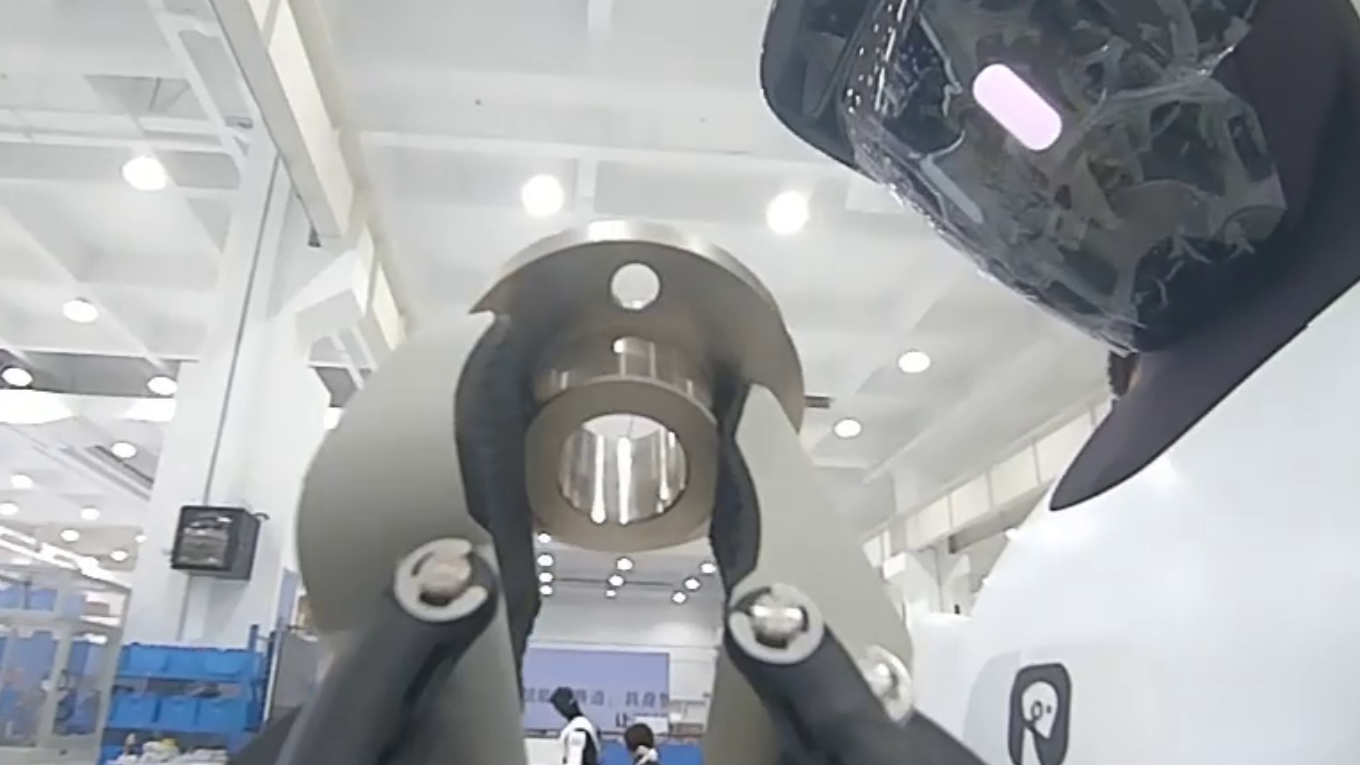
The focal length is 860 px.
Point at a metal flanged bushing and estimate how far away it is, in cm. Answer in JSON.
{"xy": [641, 324], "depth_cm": 12.8}
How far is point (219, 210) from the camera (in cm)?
611.0
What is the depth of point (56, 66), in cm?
474.6
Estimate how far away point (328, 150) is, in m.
5.642
